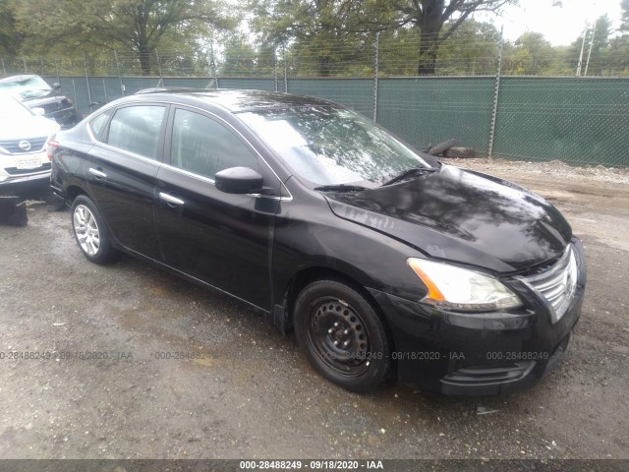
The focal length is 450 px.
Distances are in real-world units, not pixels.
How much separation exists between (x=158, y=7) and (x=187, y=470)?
1029 inches

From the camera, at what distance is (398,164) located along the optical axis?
3.46 metres

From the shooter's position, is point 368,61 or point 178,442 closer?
point 178,442

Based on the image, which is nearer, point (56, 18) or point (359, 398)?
point (359, 398)

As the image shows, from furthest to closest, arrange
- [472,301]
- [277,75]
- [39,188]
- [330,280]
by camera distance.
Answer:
1. [277,75]
2. [39,188]
3. [330,280]
4. [472,301]

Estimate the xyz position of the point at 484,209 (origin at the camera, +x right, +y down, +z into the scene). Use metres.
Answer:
(1.02, -0.16, 2.74)

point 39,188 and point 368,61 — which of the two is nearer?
point 39,188

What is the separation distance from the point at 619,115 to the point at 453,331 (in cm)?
915

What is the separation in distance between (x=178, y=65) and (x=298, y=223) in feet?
63.7

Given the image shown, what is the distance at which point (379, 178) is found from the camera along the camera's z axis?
3154 mm

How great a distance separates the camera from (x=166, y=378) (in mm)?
2881

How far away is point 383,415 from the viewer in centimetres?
255

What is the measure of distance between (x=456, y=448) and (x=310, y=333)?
103cm

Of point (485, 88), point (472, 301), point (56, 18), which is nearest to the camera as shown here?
point (472, 301)

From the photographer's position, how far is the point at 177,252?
352 cm

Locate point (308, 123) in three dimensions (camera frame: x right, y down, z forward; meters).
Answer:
(-0.05, -0.86, 3.45)

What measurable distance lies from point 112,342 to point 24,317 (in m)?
0.95

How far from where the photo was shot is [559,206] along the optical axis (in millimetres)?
6656

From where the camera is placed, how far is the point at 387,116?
1212 cm

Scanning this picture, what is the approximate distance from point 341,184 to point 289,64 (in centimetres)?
1384

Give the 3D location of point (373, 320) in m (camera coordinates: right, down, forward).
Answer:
(0.32, 0.45, 2.43)

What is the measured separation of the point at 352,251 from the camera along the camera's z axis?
2459 millimetres

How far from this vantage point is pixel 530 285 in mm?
2293
